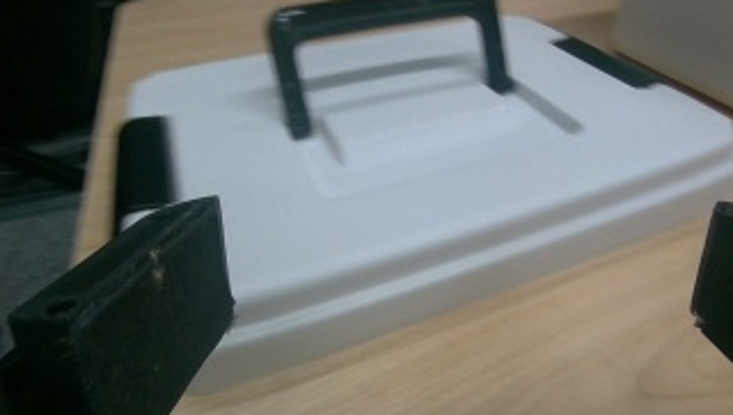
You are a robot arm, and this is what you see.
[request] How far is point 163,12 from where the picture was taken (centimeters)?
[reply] The camera is separated from point 163,12 by 45.0 cm.
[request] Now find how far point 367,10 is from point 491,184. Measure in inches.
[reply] The 3D distance between point 491,184 and point 367,10 comes to 3.7 in.
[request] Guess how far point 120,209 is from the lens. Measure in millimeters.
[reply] In camera coordinates, point 120,209 has a depth of 181 mm.
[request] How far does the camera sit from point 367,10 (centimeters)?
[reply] Along the camera's viewing axis, point 367,10 is 20.9 cm out.
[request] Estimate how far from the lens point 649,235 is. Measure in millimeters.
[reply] The estimated depth of point 649,235 from the camera is 181 mm.
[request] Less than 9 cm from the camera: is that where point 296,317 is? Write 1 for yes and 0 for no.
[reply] 0
